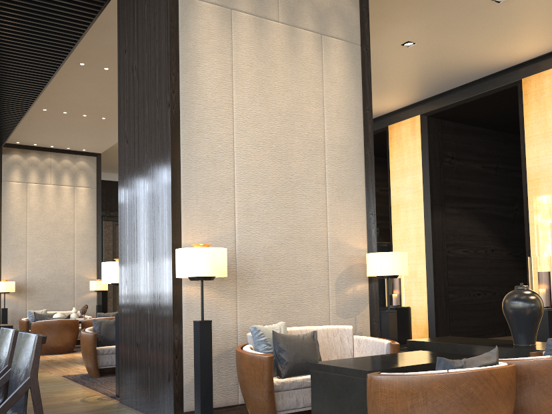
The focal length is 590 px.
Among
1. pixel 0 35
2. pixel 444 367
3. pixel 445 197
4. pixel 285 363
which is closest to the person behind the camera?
pixel 444 367

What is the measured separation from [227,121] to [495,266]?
27.1 feet

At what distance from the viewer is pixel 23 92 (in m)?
8.69

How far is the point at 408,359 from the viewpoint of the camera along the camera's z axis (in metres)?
3.88

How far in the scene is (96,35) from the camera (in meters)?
7.48

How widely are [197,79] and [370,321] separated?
2.69 metres

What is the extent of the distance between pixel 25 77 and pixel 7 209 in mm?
4993

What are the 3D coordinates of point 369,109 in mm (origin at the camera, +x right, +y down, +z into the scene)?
(911, -948, 5854)

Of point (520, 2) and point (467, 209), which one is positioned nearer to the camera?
point (520, 2)

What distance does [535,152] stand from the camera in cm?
892

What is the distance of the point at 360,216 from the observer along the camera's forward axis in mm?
5633

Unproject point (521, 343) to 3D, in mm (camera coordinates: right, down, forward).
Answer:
(1926, 1072, 4536)

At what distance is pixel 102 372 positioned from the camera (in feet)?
24.4

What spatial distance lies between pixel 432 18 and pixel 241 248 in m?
4.48

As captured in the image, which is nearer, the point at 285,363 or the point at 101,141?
the point at 285,363

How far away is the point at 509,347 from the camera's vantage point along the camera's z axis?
4.47 m

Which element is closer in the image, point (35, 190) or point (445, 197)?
point (445, 197)

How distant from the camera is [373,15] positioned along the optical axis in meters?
7.54

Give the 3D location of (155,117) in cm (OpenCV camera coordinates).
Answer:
(-98, -73, 493)

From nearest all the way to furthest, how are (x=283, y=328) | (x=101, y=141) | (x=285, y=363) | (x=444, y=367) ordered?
(x=444, y=367) < (x=285, y=363) < (x=283, y=328) < (x=101, y=141)

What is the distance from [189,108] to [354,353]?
2471mm

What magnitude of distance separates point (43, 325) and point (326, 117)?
6.91 meters

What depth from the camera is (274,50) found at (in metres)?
5.33
